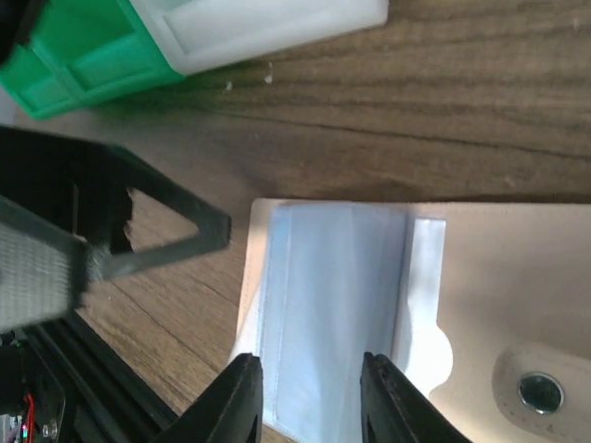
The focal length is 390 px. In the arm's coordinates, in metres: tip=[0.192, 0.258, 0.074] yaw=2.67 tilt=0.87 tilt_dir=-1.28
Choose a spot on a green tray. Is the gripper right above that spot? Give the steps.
Green tray: at (77, 56)
Where the gripper would land: (410, 352)
Offset right in the image ≈ -0.214 m
Offset up in the image ≈ 0.180 m
Image right, in the arm's axes = (cos(yaw), sin(yaw)) = (cos(2.67), sin(2.67)) = (-0.891, 0.454)
Image up, in the arm's axes = (-sin(yaw), cos(yaw)) = (-0.454, -0.891)
Move = offset right · image right + offset up · image up = -0.214 · (-0.891, 0.454) + 0.180 · (-0.454, -0.891) = (0.109, -0.258) m
Goal = tip + move = (0.192, 0.258) + (0.109, -0.258) = (0.301, 0.000) m
Length of the move = √(0.109² + (-0.258)²) = 0.280 m
Lined up (within 0.02 m)? 0.280 ≥ 0.02, so no
